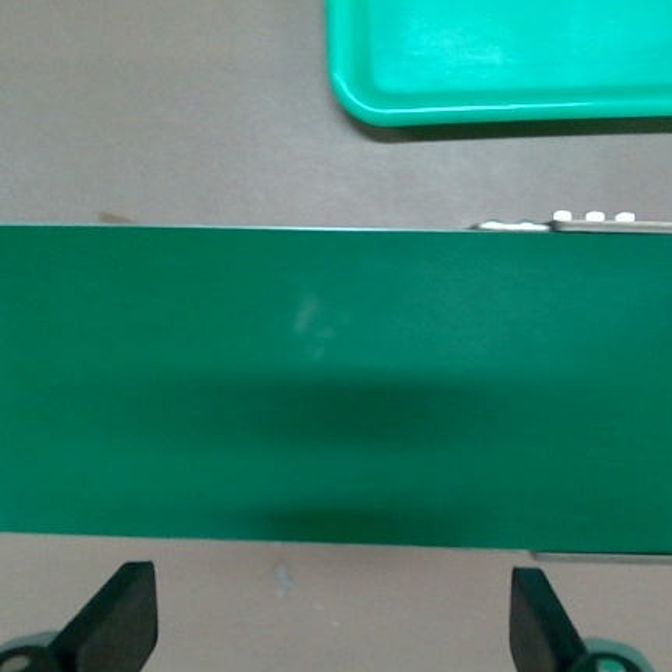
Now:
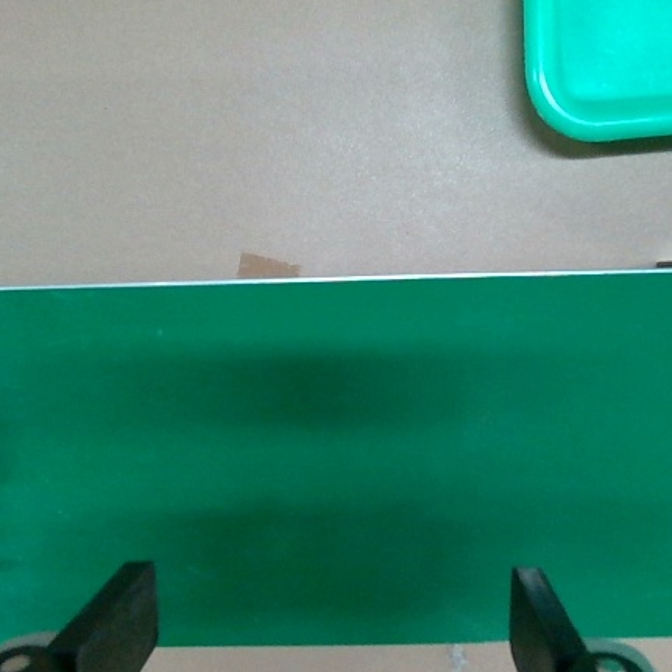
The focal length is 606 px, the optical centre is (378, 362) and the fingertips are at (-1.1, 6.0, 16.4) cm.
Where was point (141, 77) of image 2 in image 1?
[18, 58]
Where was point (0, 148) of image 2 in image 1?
out of view
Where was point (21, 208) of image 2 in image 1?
out of view
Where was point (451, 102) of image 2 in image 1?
[279, 90]
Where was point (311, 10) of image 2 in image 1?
[161, 8]
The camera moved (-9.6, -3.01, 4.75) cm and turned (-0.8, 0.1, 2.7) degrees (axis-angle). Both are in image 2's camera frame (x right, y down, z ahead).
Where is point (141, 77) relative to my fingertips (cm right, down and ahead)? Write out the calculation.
Match in image 1: (18, 58)
Lens distortion: small
With the camera's turn undone = (18, 58) rotated by (0.8, -0.1, -2.7) degrees = (0, 65)
Parallax in x = 0 - 141 = -141 px
Pixels from centre = 0 - 378 = -378 px
Depth = (focal length · move right - pixels from centre · move ahead) / parallax = (606 · (-9.6) - (-378) · 4.75) / (-141) = (-5817.6 - (-1795.5)) / (-141) = -4022.1 / (-141) = 28.5 cm
Right of the camera ≈ -11.3 cm
Down from the camera ≈ -13.6 cm
Offset = (right, down, depth) - fingertips = (-11.3, -13.6, 28.5) - (-1.1, 6.0, 16.4) = (-10.2, -19.6, 12.1) cm
Between the fingers? no
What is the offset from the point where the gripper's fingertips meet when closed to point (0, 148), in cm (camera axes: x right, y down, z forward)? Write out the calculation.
Match in image 1: out of view, so can't triangulate
Estimated depth ≈ 28.6 cm
Right of the camera ≈ -18.1 cm
Down from the camera ≈ -10.2 cm
Offset = (right, down, depth) - fingertips = (-18.1, -10.2, 28.6) - (-1.1, 6.0, 16.4) = (-17.0, -16.2, 12.2) cm
Between the fingers? no
